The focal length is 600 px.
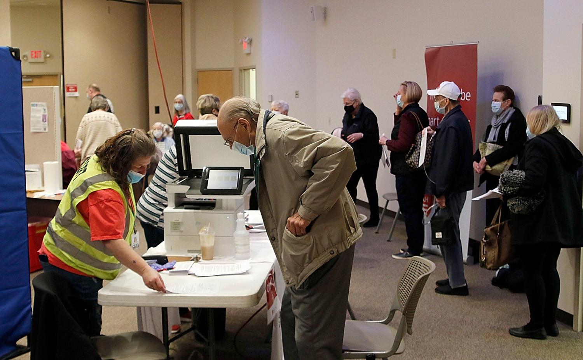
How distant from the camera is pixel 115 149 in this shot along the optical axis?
2.53 meters

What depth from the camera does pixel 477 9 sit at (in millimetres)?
5676

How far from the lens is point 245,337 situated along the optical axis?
372 cm

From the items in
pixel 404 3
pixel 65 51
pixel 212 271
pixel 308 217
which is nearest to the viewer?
pixel 308 217

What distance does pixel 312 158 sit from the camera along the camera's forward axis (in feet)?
7.17

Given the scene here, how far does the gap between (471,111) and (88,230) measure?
12.4 feet

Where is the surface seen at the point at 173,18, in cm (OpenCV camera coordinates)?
(-212, -291, 1085)

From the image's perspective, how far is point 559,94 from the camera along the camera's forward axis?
382cm

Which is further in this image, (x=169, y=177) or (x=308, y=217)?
(x=169, y=177)

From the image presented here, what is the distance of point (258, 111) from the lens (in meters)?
2.41

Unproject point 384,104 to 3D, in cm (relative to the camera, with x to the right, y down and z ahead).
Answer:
(116, -95, 755)

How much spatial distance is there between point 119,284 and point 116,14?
8.87m

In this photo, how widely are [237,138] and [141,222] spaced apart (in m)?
1.47

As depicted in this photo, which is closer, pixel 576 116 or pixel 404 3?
pixel 576 116

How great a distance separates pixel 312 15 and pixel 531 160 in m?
6.62

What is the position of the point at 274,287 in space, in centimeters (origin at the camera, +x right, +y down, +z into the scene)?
(-8, 50, 282)

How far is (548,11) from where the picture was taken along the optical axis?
3863 mm

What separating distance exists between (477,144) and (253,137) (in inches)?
146

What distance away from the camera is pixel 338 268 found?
233cm

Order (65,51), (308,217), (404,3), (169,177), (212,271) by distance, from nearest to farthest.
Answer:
1. (308,217)
2. (212,271)
3. (169,177)
4. (404,3)
5. (65,51)

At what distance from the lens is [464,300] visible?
440 centimetres

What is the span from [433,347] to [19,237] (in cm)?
239

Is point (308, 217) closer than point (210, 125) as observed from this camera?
Yes
